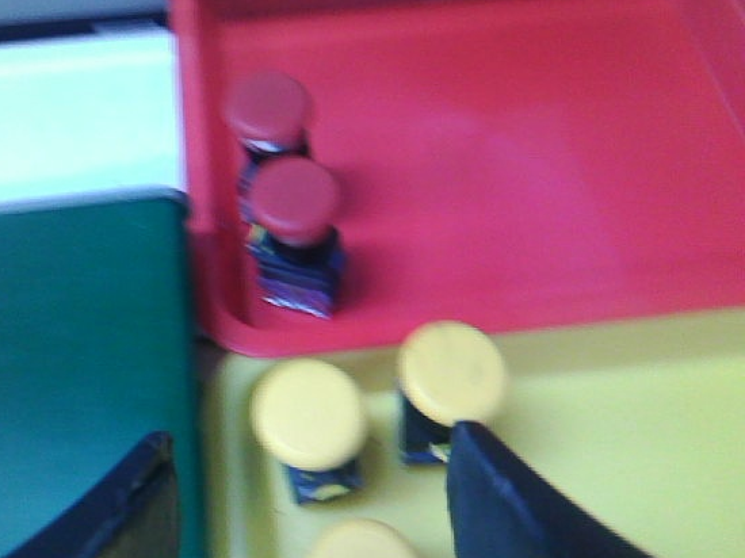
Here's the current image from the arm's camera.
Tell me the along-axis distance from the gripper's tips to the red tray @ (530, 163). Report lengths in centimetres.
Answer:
27 centimetres
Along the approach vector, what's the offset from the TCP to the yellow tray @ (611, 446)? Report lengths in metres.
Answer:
0.16 metres
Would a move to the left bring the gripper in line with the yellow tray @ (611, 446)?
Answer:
no
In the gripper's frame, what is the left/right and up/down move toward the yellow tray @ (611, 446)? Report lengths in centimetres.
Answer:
right by 13 centimetres, then down by 10 centimetres
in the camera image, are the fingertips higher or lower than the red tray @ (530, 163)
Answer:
lower
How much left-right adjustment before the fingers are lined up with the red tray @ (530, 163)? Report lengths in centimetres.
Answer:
right by 12 centimetres
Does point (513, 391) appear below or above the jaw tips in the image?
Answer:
above
